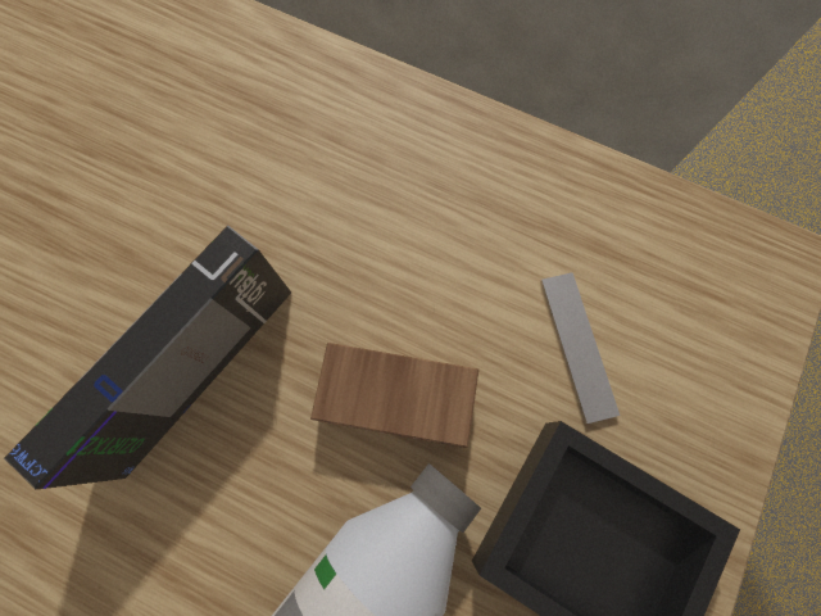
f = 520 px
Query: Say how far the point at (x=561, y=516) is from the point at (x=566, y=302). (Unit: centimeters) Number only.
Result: 11
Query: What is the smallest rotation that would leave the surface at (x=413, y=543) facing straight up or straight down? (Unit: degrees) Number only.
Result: 29
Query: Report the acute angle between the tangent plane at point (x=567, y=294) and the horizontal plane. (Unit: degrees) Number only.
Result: 0
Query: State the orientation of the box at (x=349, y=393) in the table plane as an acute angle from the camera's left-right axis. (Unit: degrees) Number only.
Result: 10
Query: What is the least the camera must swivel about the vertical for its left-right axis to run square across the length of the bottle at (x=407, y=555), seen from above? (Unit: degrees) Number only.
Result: 38
